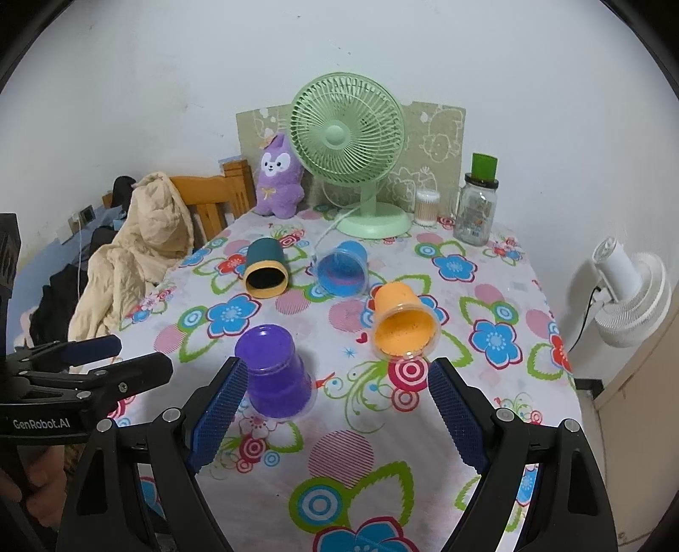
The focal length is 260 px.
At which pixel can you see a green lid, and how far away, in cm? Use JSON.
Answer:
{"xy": [484, 167], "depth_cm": 39.7}

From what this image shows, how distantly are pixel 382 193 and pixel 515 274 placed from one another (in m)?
0.38

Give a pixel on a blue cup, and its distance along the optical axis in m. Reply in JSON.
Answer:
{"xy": [343, 268], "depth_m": 0.404}

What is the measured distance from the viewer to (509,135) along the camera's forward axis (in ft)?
1.41

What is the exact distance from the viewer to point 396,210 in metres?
0.57

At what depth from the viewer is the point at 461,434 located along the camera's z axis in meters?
0.07

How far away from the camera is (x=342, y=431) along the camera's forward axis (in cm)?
22.6

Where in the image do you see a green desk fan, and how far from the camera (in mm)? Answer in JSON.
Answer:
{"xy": [348, 145], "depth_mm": 379}

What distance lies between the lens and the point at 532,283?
1.255ft

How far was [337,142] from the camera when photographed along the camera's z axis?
0.38 metres

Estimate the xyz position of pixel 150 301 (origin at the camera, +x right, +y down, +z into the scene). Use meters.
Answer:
(-0.345, 0.019, 0.396)

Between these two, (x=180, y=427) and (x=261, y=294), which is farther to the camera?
(x=261, y=294)

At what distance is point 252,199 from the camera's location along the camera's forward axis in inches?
28.02

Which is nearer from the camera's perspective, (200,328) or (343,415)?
(343,415)

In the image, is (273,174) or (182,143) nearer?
(273,174)

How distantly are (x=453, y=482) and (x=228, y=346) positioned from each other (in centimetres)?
30.3

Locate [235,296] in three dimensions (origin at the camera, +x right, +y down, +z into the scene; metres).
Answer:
(-0.163, 0.009, 0.397)

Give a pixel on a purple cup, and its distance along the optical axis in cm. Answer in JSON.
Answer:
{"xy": [276, 374], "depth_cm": 20.3}

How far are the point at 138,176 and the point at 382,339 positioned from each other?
1.13m

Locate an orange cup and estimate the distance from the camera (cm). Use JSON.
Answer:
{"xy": [403, 321], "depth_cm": 33.1}

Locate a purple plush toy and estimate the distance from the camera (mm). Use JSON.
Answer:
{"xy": [278, 178], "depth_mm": 574}

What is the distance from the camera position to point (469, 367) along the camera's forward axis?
0.27 metres

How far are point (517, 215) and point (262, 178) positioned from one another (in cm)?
65.6
